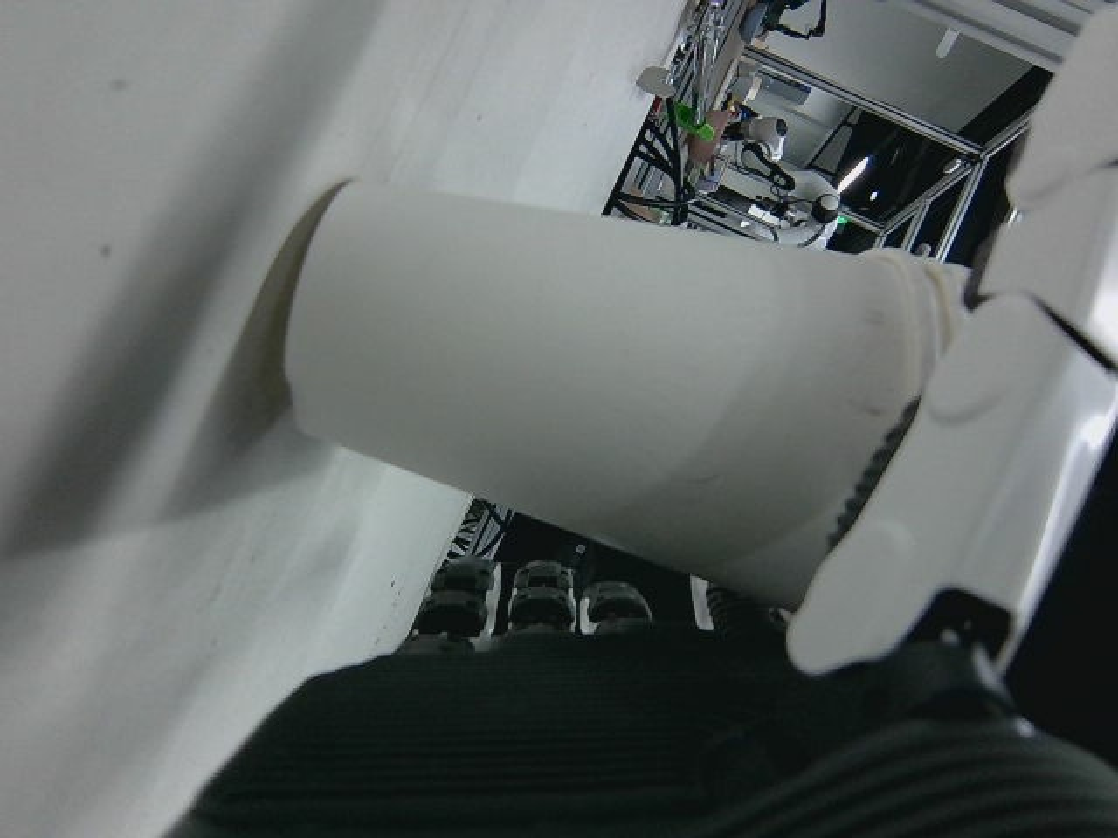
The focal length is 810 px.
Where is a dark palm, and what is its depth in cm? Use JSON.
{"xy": [577, 744], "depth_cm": 8.0}
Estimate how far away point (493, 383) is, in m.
0.135
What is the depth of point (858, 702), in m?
0.075
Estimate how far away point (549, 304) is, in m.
0.132
